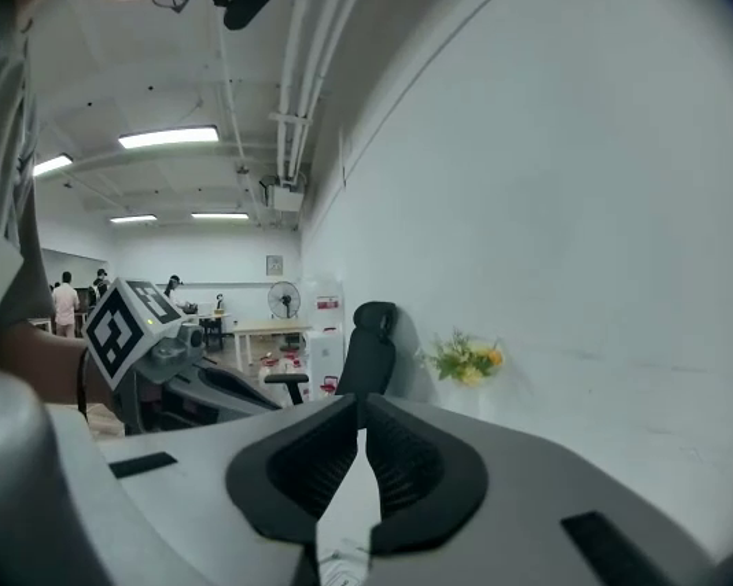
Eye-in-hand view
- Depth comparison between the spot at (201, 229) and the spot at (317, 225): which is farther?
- the spot at (201, 229)
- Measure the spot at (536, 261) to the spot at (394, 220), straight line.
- 66.1 cm
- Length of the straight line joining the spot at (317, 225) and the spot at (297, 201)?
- 121.8 cm
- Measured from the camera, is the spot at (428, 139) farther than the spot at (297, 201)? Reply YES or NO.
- NO
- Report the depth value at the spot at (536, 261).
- 36.8 cm
